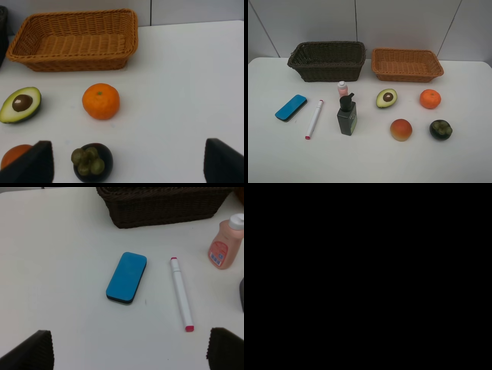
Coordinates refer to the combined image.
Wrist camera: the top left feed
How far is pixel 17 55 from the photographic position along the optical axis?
0.531 metres

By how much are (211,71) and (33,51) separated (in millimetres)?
458

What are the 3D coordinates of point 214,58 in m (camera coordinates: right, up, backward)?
(0.222, 0.081, -0.550)

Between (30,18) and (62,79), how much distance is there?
0.220 metres

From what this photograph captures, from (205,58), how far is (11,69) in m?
0.491

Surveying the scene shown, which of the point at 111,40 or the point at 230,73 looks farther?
the point at 111,40

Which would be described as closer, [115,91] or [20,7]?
[115,91]

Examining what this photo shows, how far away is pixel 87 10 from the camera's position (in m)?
0.644

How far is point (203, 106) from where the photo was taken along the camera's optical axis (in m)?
0.459

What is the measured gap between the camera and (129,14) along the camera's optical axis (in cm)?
61.0

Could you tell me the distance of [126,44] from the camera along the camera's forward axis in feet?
1.962

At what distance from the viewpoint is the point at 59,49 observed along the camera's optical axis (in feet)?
2.095

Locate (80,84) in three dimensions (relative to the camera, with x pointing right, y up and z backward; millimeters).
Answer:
(-95, 20, -538)

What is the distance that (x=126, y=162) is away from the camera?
1.296 ft

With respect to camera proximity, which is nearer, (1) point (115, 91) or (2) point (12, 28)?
(1) point (115, 91)

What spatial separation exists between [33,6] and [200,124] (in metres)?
0.536

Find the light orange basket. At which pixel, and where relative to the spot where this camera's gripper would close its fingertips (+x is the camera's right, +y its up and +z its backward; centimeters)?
[73, 42], offset (-14.2, 17.4, -53.6)

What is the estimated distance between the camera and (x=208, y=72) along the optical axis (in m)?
0.520
